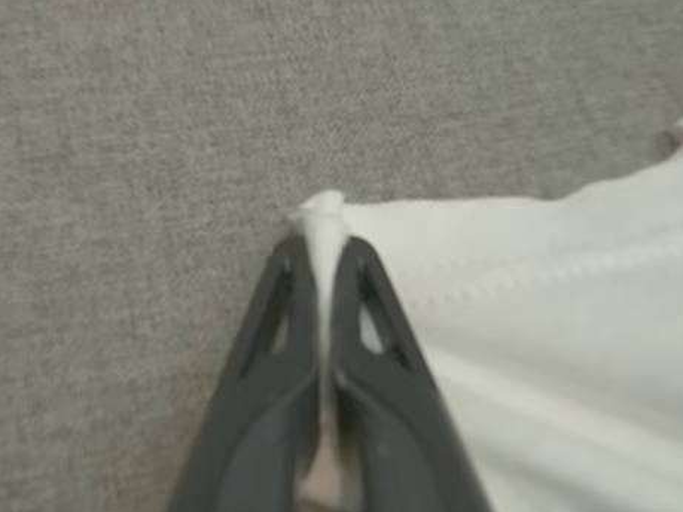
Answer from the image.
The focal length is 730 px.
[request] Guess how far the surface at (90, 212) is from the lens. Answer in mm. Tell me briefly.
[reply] From where the picture was taken, the surface at (90, 212) is about 105 millimeters away.
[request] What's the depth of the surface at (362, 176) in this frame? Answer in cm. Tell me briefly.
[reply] The z-distance from the camera to the surface at (362, 176) is 11.5 centimeters.
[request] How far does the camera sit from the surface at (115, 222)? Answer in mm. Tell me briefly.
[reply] The surface at (115, 222) appears at a camera distance of 105 millimeters.
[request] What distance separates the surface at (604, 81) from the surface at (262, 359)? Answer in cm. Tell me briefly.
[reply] As the crow flies, the surface at (604, 81) to the surface at (262, 359) is 8.9 centimeters.
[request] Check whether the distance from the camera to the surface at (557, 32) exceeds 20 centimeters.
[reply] no
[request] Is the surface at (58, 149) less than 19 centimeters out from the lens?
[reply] yes
